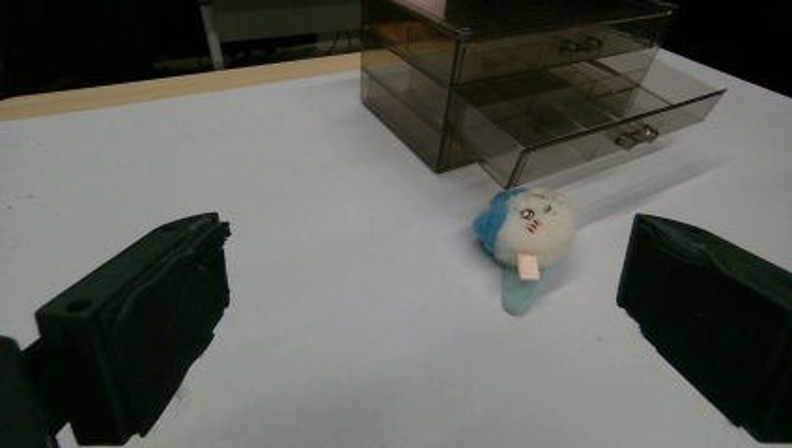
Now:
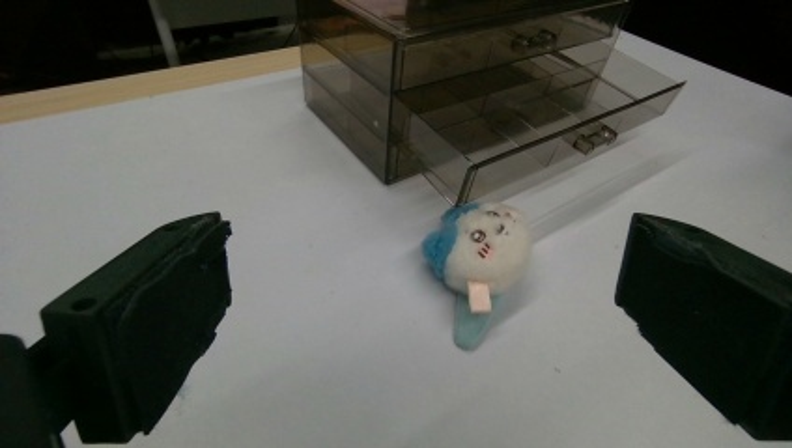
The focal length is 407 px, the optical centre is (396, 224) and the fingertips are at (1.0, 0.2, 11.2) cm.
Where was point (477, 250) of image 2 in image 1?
[526, 226]
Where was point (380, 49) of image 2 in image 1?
[439, 50]
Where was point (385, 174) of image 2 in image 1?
[437, 163]
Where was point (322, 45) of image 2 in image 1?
[383, 47]
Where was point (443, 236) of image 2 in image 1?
[494, 213]
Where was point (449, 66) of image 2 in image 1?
[498, 68]
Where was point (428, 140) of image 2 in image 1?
[482, 132]
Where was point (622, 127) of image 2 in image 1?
[663, 128]
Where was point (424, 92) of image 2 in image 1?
[477, 89]
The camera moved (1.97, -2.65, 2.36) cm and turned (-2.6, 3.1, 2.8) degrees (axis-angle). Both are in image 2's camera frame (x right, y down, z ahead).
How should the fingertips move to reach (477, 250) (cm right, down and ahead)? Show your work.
Same point in image 1: (526, 226)
Lens distortion: small
Without the rotation = (526, 226) rotated by (2.6, -3.1, -2.8) degrees = (502, 202)
Parallax in y = 202 - 250 = -48 px
Pixels from centre = 202 - 224 = -22 px
Depth = (focal length * move down - pixels from centre * move ahead) / parallax = (407 * (-2.65) - (-22) * 2.36) / (-48) = (-1078.55 - (-51.92)) / (-48) = -1026.63 / (-48) = 21.4 cm
Right of the camera = (x - centre x) * depth / focal length = (477 - 396) * 21.4 / 407 = 4.3 cm
Down from the camera = (y - centre y) * depth / focal length = (250 - 224) * 21.4 / 407 = 1.4 cm
From the fingertips = (right, down, depth) - fingertips = (4.3, 1.4, 21.4) - (1.0, 0.2, 11.2) = (3.3, 1.2, 10.2) cm
Between the fingers? no
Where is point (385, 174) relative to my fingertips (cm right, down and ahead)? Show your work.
Same point in image 1: (437, 163)
Lens distortion: small
Without the rotation = (437, 163) rotated by (2.6, -3.1, -2.8) degrees = (412, 143)
Parallax in y = 143 - 174 = -31 px
Pixels from centre = 143 - 224 = -81 px
Depth = (focal length * move down - pixels from centre * move ahead) / parallax = (407 * (-2.65) - (-81) * 2.36) / (-31) = (-1078.55 - (-191.16)) / (-31) = -887.39 / (-31) = 28.6 cm
Right of the camera = (x - centre x) * depth / focal length = (385 - 396) * 28.6 / 407 = -0.8 cm
Down from the camera = (y - centre y) * depth / focal length = (174 - 224) * 28.6 / 407 = -3.5 cm
From the fingertips = (right, down, depth) - fingertips = (-0.8, -3.5, 28.6) - (1.0, 0.2, 11.2) = (-1.8, -3.7, 17.4) cm
Between the fingers? no
